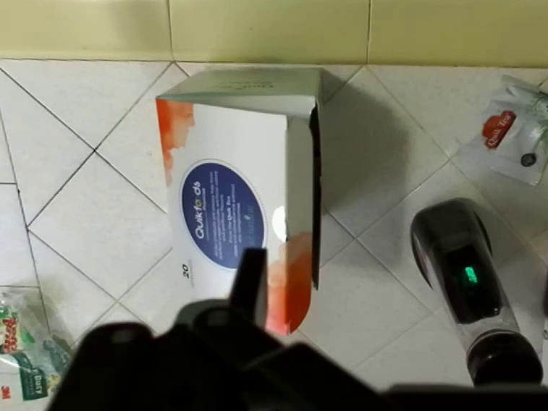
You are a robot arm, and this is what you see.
<question>Along the optical axis, what's the offset from the black-capped bottle at (473, 290) to the sponge packet at (22, 348) (inches)? A rough figure will do. Write numbers in words.</question>
<answer>six inches</answer>
<question>How far is it from the small Quik Tea packet at (522, 132) over to the sponge packet at (22, 348) (inches)? A rough figure will do. Write numbers in words.</question>
<answer>nineteen inches</answer>
<question>Report the depth value at the small Quik Tea packet at (522, 132). Measure in inches. A rough figure will do. Write numbers in words.</question>
<answer>sixteen inches</answer>
<question>Compute the depth of the surface at (496, 234) in camera coordinates. Measure in inches. A rough figure will do. Write numbers in words.</question>
<answer>eighteen inches</answer>
<question>is the surface at (118, 203) closer than 11 inches to the camera
(Y/N)</question>
<answer>N</answer>
<question>depth from camera for the surface at (533, 229)
Measure in inches. A rough figure will do. Write numbers in words.</question>
<answer>eighteen inches</answer>
